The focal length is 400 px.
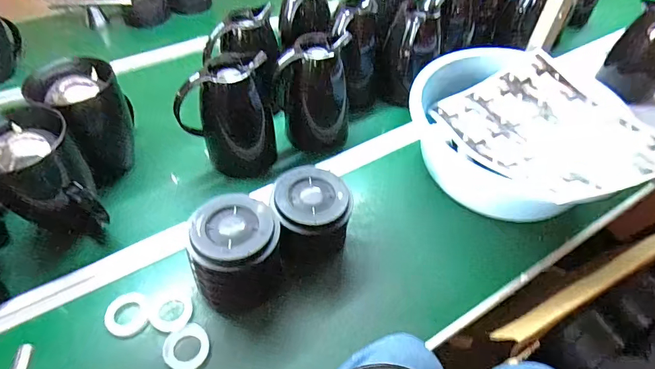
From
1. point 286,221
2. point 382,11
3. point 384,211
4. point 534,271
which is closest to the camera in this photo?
point 286,221

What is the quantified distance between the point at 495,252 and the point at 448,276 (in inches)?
3.65

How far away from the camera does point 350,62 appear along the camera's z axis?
0.834 meters

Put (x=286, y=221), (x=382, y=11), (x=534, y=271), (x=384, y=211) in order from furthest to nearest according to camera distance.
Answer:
1. (x=382, y=11)
2. (x=384, y=211)
3. (x=534, y=271)
4. (x=286, y=221)

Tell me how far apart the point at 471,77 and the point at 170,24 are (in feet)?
2.644

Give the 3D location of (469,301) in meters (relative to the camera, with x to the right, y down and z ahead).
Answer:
(0.223, 0.183, 0.633)

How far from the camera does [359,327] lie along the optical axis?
571 mm

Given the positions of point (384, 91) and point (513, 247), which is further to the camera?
point (384, 91)

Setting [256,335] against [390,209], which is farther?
[390,209]

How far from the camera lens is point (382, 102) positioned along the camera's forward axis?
88.2 cm

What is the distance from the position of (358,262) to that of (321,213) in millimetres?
121

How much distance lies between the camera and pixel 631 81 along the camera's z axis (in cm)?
91.7

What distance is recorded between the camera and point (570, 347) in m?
0.564

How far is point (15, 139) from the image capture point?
22.48 inches

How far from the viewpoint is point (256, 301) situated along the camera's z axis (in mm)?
588

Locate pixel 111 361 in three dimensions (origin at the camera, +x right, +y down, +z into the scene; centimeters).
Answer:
(-28.6, 23.3, 53.4)

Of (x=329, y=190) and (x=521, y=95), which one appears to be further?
(x=521, y=95)

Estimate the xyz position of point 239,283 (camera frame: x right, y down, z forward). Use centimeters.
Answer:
(-12.8, 14.4, 58.8)

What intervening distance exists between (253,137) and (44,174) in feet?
1.041

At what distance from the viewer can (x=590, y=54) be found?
1.046 meters

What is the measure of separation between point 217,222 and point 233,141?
0.716 feet

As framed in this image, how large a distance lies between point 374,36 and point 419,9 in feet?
0.339

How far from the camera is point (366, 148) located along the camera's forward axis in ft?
2.560
